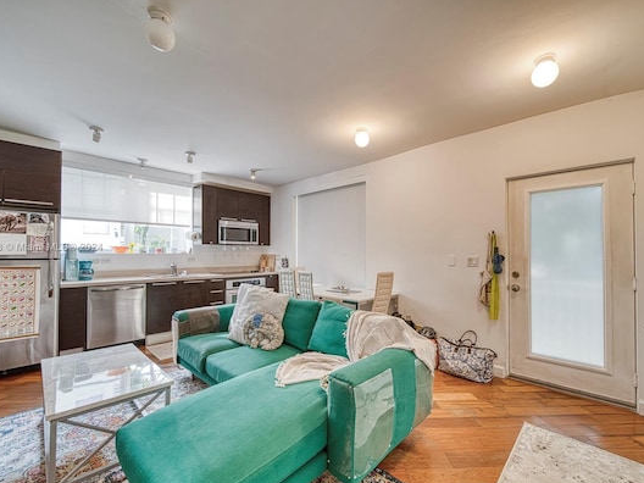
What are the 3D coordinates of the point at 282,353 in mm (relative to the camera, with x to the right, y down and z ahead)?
(-325, 941, 2474)

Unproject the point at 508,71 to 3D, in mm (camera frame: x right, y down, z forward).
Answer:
(1368, -1244, 2112)

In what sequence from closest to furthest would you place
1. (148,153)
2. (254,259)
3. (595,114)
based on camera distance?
1. (595,114)
2. (148,153)
3. (254,259)

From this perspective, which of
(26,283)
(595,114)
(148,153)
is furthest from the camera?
(148,153)

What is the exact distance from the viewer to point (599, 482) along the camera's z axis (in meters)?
1.55

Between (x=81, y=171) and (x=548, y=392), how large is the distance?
6.09 meters

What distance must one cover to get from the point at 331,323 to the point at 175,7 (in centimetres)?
223

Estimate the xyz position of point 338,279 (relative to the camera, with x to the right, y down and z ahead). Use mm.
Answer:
(291, 647, 4893)

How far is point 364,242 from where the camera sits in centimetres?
450

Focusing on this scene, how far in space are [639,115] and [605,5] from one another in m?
1.31

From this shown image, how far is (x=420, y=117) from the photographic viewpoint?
290cm

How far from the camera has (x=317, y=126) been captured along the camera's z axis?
313cm

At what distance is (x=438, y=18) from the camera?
1666 millimetres

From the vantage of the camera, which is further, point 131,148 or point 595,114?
point 131,148

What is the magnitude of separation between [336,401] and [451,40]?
223 cm

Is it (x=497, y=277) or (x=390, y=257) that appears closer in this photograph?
(x=497, y=277)

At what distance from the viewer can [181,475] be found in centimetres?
113

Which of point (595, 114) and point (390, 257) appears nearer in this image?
point (595, 114)

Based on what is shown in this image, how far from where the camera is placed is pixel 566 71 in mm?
2095

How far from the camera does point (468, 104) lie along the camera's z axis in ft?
8.54

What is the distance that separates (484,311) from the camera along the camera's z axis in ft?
9.99

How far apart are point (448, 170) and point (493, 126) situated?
0.62m

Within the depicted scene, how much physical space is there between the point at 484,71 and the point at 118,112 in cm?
322
